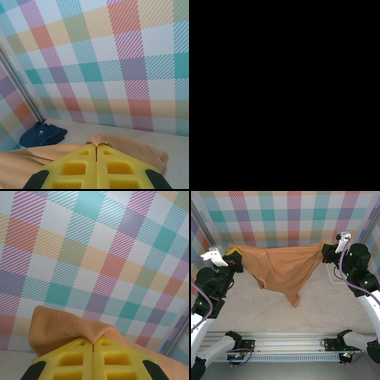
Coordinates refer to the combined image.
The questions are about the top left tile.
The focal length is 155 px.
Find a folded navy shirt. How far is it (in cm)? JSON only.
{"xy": [44, 134], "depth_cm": 79.5}
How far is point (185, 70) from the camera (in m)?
0.48
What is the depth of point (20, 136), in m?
0.90
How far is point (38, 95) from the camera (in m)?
0.90
